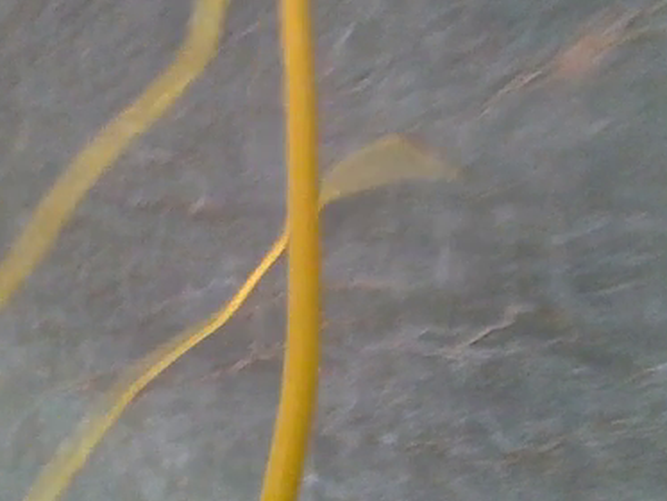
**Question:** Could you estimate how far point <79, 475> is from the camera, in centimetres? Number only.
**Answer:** 34.8

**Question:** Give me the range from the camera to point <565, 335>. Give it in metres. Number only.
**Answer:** 0.198

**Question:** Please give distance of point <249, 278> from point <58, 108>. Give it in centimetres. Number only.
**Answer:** 16.6

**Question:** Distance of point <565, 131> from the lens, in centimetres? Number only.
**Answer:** 20.0

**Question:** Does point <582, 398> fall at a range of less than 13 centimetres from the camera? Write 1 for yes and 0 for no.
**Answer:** 0

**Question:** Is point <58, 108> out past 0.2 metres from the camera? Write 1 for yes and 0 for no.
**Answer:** 1

